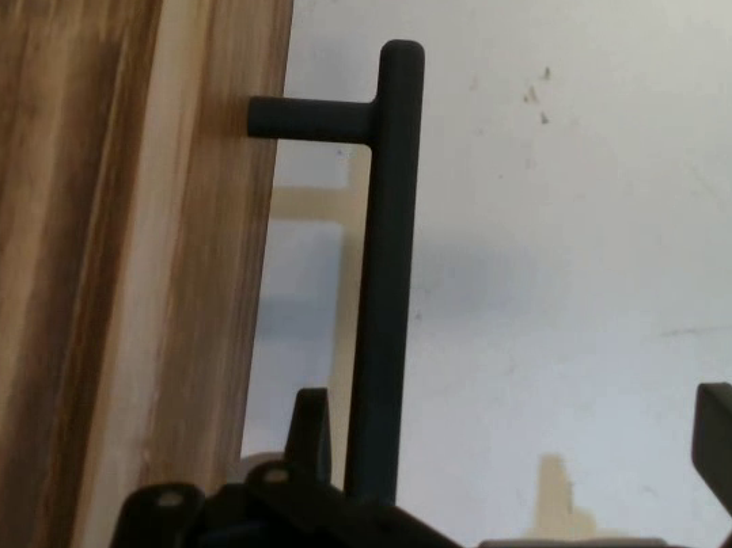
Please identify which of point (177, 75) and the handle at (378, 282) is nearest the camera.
point (177, 75)
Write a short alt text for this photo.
Black bar handle on wooden surface
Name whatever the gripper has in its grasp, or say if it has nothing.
Nothing
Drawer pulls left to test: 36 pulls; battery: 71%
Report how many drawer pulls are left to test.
There are 36 pulls left to test.
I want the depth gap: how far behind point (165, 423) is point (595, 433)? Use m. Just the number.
0.10
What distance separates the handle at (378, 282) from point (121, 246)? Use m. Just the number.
0.08
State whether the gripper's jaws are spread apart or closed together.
The gripper's jaws are spread apart.
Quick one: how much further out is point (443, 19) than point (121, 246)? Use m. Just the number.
0.17
